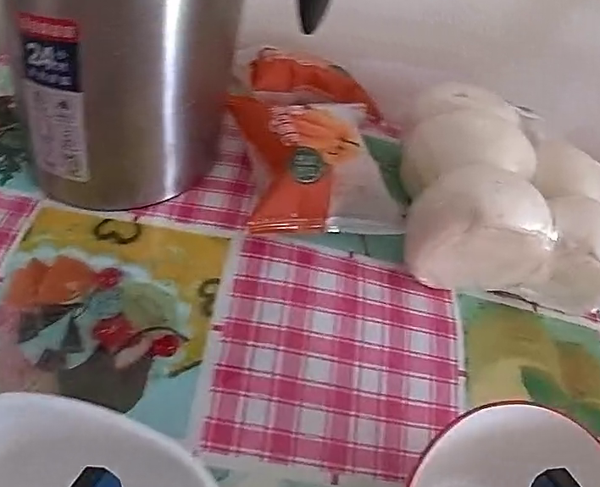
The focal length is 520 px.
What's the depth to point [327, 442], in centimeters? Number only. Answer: 22.1
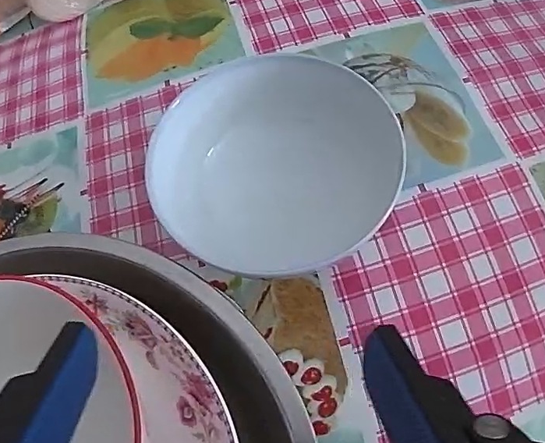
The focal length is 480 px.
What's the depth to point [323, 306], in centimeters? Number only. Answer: 23.0
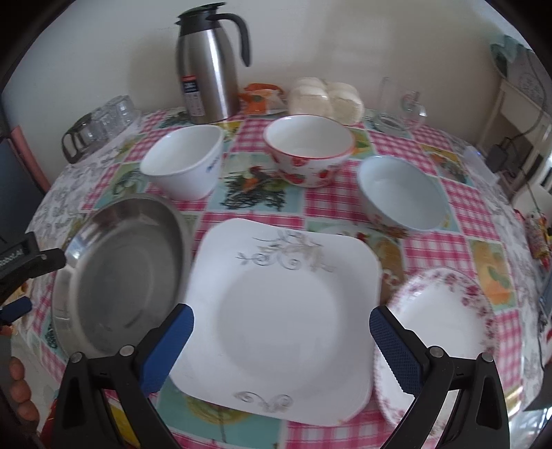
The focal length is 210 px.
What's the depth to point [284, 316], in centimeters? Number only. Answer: 18.0
